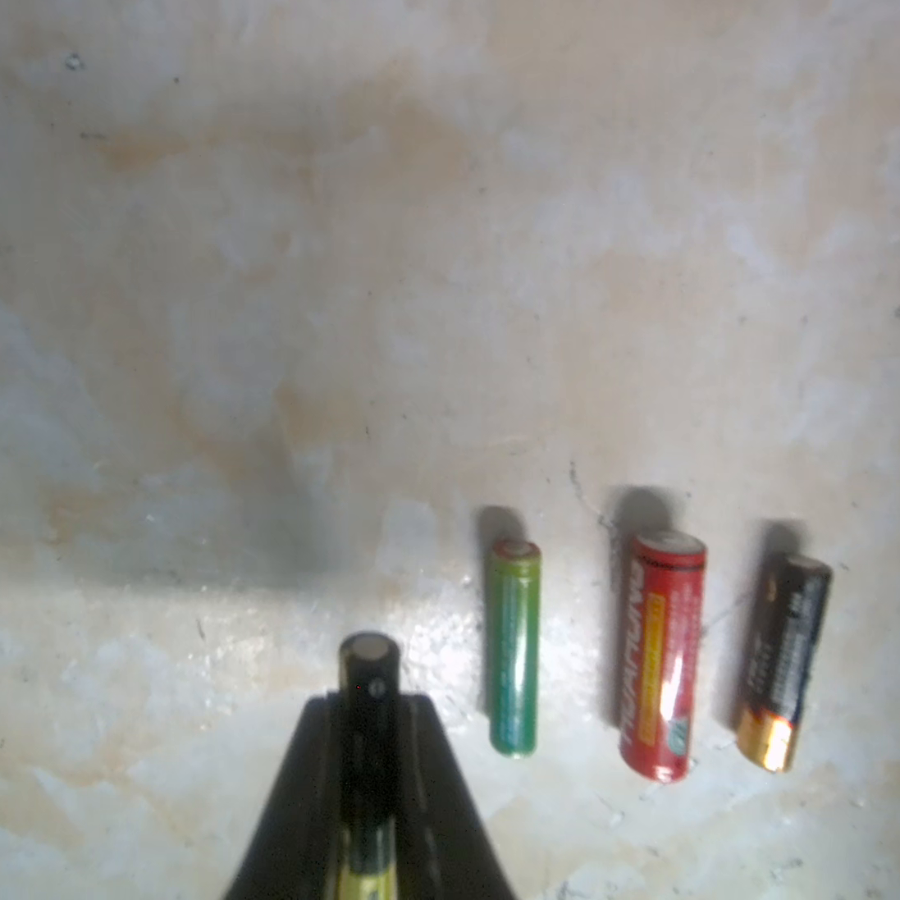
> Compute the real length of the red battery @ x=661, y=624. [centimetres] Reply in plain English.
End to end, the red battery @ x=661, y=624 spans about 5 centimetres.
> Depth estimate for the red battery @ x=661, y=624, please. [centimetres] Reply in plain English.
The red battery @ x=661, y=624 lies at roughly 11 centimetres from the camera.
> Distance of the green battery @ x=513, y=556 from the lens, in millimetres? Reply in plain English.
Measured from the camera, the green battery @ x=513, y=556 is 112 millimetres away.
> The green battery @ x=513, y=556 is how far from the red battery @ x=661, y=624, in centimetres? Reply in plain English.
Between the red battery @ x=661, y=624 and the green battery @ x=513, y=556, the distance is 3 centimetres.
